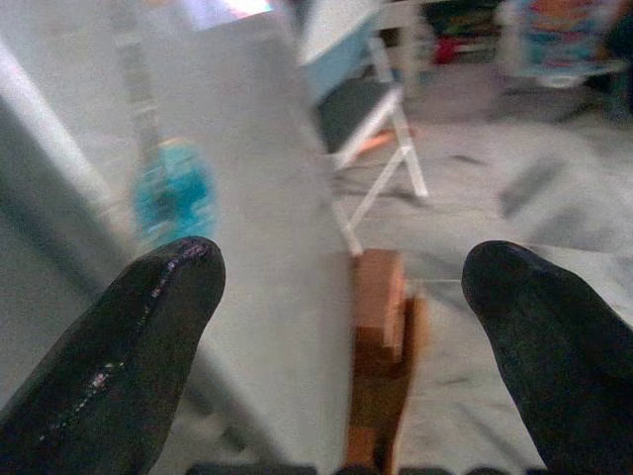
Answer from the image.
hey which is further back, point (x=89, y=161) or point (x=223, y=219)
Point (x=223, y=219)

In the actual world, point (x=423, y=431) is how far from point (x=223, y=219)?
28.0 inches

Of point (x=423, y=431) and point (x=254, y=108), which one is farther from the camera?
Point (x=423, y=431)

